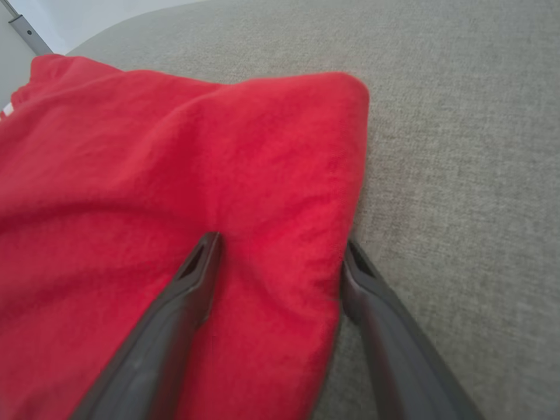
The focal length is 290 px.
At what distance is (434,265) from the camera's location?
7.9cm

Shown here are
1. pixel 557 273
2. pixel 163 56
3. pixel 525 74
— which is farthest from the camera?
pixel 163 56

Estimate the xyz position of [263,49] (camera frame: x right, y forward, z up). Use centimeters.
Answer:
(-1.0, 16.4, 9.2)

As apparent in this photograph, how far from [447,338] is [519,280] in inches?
0.96

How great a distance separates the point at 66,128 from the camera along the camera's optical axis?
0.134 meters

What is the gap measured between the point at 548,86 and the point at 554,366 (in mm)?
97

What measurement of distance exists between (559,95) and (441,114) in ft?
0.137

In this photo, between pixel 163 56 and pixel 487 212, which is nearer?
pixel 487 212

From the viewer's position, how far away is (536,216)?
0.078 meters

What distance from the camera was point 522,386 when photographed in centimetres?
6.2

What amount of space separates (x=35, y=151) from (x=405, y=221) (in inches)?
6.35

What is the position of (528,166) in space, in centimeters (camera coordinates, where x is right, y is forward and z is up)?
(7.7, 8.6, 1.3)

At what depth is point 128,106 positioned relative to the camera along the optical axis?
138 mm

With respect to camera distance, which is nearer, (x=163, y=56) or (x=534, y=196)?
(x=534, y=196)

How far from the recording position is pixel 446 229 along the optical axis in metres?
0.083

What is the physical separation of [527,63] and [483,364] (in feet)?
0.382

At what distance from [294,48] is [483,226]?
0.427ft

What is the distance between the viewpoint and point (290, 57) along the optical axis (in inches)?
5.98

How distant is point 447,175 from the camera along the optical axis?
91 mm

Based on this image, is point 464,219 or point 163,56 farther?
point 163,56

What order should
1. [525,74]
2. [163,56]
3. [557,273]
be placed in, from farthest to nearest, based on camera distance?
[163,56], [525,74], [557,273]

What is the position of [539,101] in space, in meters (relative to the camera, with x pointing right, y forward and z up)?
(0.093, 0.098, 0.039)

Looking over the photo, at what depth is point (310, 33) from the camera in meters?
0.161
